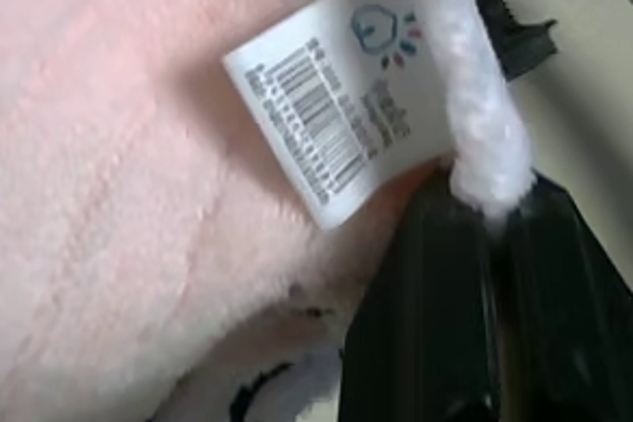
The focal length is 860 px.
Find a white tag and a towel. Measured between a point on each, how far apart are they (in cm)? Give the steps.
White tag: pixel (343, 94), depth ≈ 12.0 cm
Towel: pixel (31, 304), depth ≈ 10.6 cm
Gap in the image plane ≈ 4.6 cm
Depth gap = 12.0 − 10.6 = 1.4 cm
Distance = √(gap in the image plane² + depth gap²) = √(4.6² + 1.4²) = 4.8 cm
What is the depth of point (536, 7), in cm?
46.8
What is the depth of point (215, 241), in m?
0.117
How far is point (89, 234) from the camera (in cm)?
11.0
